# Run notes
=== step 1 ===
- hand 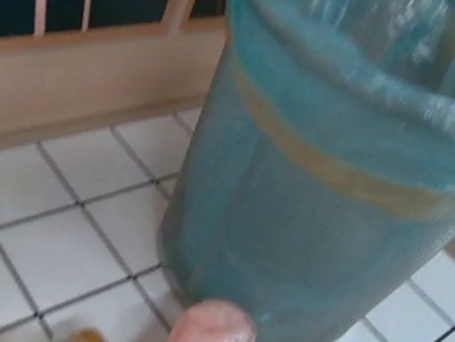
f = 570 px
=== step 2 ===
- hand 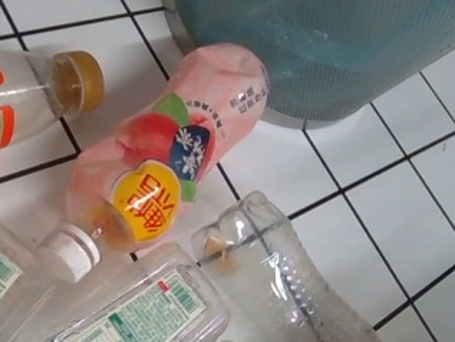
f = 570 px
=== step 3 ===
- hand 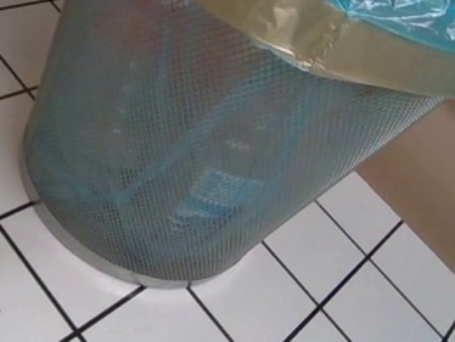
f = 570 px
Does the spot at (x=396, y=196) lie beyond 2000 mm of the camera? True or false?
false

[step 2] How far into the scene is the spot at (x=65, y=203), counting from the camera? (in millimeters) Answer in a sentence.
The range from the camera to the spot at (x=65, y=203) is 318 mm.

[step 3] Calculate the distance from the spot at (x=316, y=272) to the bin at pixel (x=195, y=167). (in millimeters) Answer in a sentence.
The spot at (x=316, y=272) and the bin at pixel (x=195, y=167) sit about 251 mm from each other.

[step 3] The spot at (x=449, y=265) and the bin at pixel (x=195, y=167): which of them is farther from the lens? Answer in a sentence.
Depth comparison of the spot at (x=449, y=265) and the bin at pixel (x=195, y=167): the farther is the spot at (x=449, y=265).

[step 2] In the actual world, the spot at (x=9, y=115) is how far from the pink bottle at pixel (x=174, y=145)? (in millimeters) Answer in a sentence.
The 3D distance between the spot at (x=9, y=115) and the pink bottle at pixel (x=174, y=145) comes to 95 mm.

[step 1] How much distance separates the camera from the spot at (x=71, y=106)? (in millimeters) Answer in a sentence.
Measured from the camera, the spot at (x=71, y=106) is 673 mm away.

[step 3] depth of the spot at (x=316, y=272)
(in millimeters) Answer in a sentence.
Relative to the camera, the spot at (x=316, y=272) sits at a depth of 529 mm.

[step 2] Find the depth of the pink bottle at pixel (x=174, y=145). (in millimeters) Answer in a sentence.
Looking through the camera, the pink bottle at pixel (x=174, y=145) is about 330 mm away.

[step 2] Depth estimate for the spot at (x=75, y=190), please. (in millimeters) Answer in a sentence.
The spot at (x=75, y=190) has a depth from the camera of 311 mm.

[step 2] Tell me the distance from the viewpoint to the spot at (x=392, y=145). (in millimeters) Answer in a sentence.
The spot at (x=392, y=145) has a depth from the camera of 547 mm.

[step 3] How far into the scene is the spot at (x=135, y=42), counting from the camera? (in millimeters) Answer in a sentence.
Measured from the camera, the spot at (x=135, y=42) is 282 mm away.

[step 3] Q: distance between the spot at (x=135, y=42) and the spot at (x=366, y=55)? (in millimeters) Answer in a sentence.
The distance from the spot at (x=135, y=42) to the spot at (x=366, y=55) is 114 mm.

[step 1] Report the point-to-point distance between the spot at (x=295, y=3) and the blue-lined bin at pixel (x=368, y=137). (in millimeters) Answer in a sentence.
The distance from the spot at (x=295, y=3) to the blue-lined bin at pixel (x=368, y=137) is 203 mm.

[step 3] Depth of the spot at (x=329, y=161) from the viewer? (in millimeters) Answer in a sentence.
In camera coordinates, the spot at (x=329, y=161) has a depth of 322 mm.

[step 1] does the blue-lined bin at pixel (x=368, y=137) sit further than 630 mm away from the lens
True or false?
false

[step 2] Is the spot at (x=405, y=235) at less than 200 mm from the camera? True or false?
false

